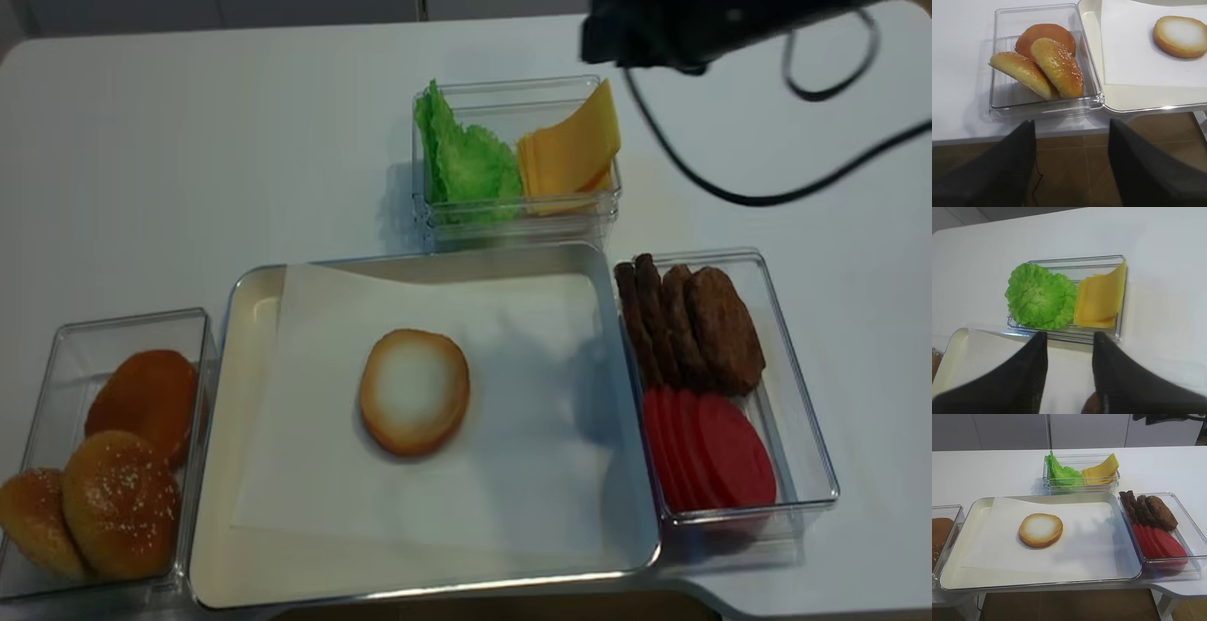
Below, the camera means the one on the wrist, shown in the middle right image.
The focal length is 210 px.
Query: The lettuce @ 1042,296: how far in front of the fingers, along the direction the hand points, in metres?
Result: approx. 0.261 m
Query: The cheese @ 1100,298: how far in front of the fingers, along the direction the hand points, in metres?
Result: approx. 0.207 m
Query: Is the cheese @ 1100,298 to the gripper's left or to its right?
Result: right
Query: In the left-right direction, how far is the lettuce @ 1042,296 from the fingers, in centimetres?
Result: left 5.1 cm
